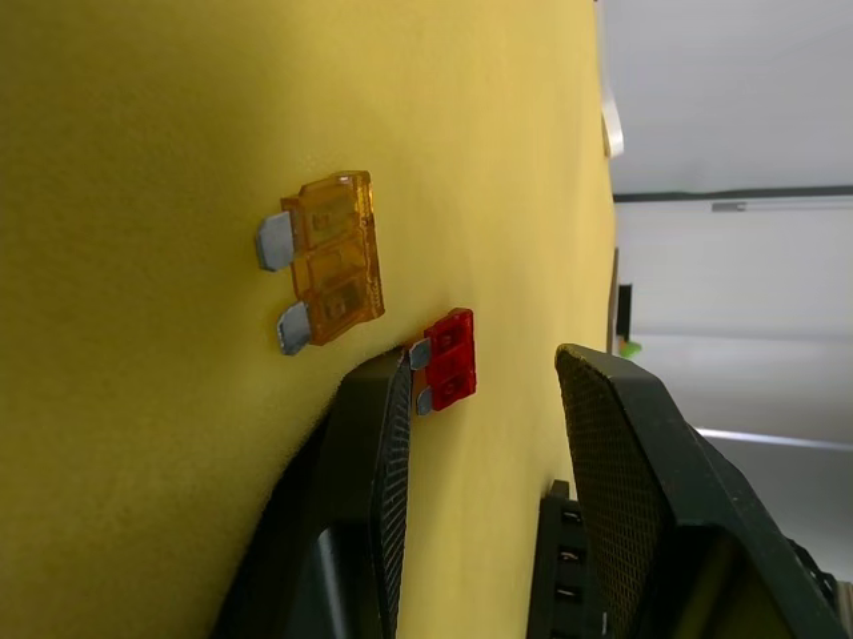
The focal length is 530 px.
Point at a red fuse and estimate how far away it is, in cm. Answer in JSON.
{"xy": [443, 353], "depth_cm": 10.3}
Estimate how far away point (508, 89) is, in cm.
15.0
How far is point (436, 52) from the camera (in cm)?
10.2
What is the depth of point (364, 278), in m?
0.07
